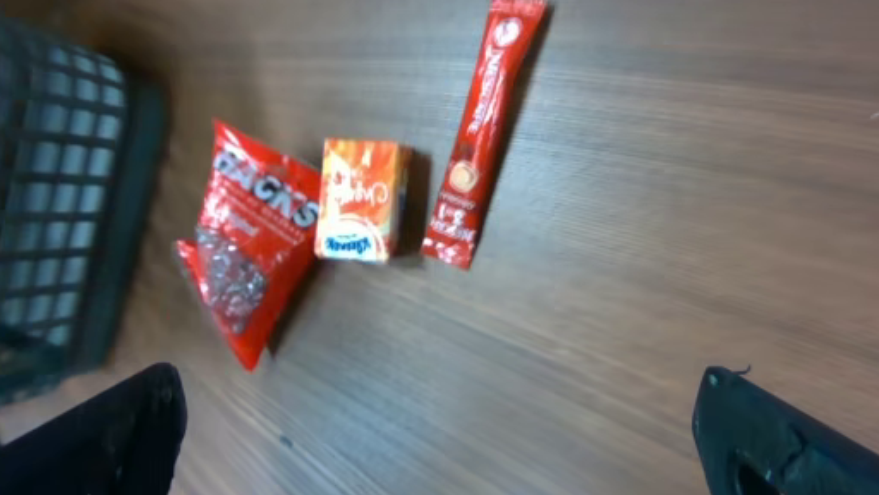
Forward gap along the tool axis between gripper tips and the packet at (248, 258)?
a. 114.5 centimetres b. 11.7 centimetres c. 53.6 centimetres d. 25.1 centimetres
d
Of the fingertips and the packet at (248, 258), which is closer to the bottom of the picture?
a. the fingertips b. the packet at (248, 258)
a
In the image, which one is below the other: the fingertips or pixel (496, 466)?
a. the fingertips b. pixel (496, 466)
b
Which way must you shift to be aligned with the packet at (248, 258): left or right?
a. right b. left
b
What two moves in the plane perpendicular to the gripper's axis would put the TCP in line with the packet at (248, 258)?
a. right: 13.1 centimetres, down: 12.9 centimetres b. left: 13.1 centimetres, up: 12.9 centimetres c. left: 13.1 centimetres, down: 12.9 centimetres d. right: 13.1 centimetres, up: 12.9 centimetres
c
